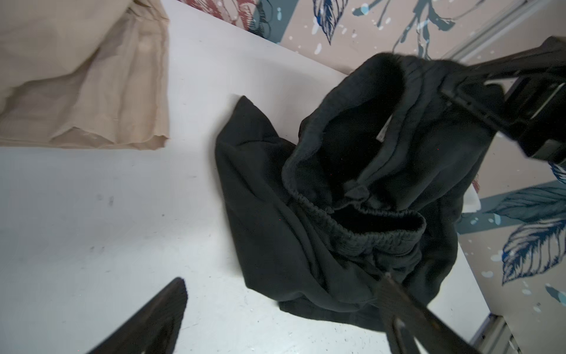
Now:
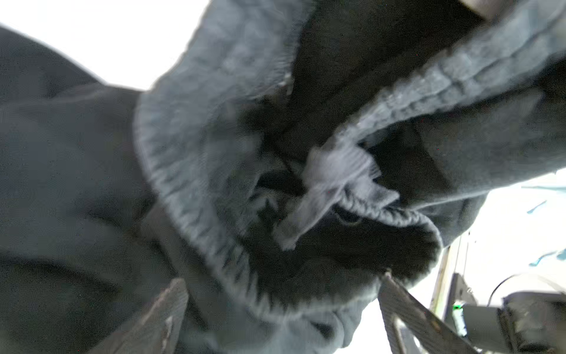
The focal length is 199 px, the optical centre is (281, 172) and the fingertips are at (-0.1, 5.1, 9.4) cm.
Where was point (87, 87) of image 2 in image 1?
[274, 138]
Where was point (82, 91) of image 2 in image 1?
[274, 140]
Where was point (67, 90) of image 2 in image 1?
[268, 138]
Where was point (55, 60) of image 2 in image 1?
[267, 124]
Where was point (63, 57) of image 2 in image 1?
[268, 123]
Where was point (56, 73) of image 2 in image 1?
[267, 128]
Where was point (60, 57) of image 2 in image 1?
[268, 123]
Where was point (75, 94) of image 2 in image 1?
[271, 141]
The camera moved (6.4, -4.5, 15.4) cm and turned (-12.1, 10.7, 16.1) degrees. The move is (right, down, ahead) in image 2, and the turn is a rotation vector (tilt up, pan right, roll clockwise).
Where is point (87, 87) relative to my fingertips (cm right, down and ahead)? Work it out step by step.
Same point in image 1: (274, 138)
Lens distortion: small
With the camera's turn undone = (274, 138) rotated by (12.1, -10.7, -16.1) degrees = (218, 100)
Disparity in x = 218 - 87 = 131 px
Pixels from centre = 218 - 281 = -63 px
Depth = (focal length * move right - pixels from centre * move ahead) / disparity = (199 * 6.4 - (-63) * 15.4) / 131 = (1273.6 - (-970.2)) / 131 = 2243.8 / 131 = 17.1 cm
Right of the camera ≈ -16.7 cm
Down from the camera ≈ -6.9 cm
From the fingertips = (right, down, depth) - fingertips = (-16.7, -6.9, 17.1) - (-0.1, 5.1, 9.4) = (-16.6, -12.0, 7.7) cm
Would closing now pinch that exact spot? no
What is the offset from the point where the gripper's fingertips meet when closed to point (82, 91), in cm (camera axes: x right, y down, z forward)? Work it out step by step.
Same point in image 1: (274, 140)
Lens distortion: small
With the camera's turn undone = (274, 140) rotated by (12.1, -10.7, -16.1) degrees = (219, 103)
Disparity in x = 219 - 82 = 137 px
Pixels from centre = 219 - 281 = -62 px
Depth = (focal length * move right - pixels from centre * move ahead) / disparity = (199 * 6.4 - (-62) * 15.4) / 137 = (1273.6 - (-954.8)) / 137 = 2228.4 / 137 = 16.3 cm
Right of the camera ≈ -16.3 cm
Down from the camera ≈ -6.2 cm
From the fingertips = (right, down, depth) - fingertips = (-16.3, -6.2, 16.3) - (-0.1, 5.1, 9.4) = (-16.2, -11.3, 6.9) cm
Would closing now pinch that exact spot? no
